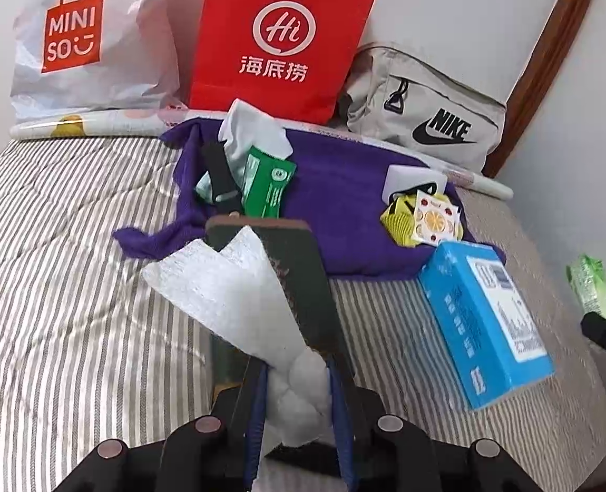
- what's the real distance pixel <489, 361> to pixel <152, 454>
In cm, please. Format: JSON
- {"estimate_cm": 25}
- Looking at this photo, what's the depth of pixel <482, 401> (cm)? Format: JSON
- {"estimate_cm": 22}
- Is pixel <391, 34> nearer to the camera than pixel <489, 361>, or the other way round? Format: JSON
- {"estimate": "pixel <489, 361>"}
- Which is farther out, pixel <410, 362> or pixel <152, 454>? Format: JSON
- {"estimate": "pixel <410, 362>"}
- What's farther from the viewpoint: pixel <264, 304> or pixel <87, 237>? Format: JSON
- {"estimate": "pixel <87, 237>"}
- What distance is there between pixel <264, 304> and pixel <391, 34> (cm)? Format: JSON
- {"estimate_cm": 60}
